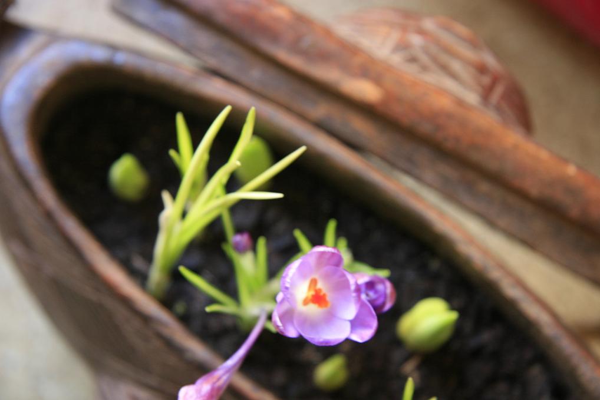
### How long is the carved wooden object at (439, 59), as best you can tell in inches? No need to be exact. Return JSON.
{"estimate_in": 5}

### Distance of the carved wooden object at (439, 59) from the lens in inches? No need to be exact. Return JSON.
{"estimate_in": 21}

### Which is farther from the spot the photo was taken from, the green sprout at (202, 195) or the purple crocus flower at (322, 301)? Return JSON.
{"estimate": "green sprout"}

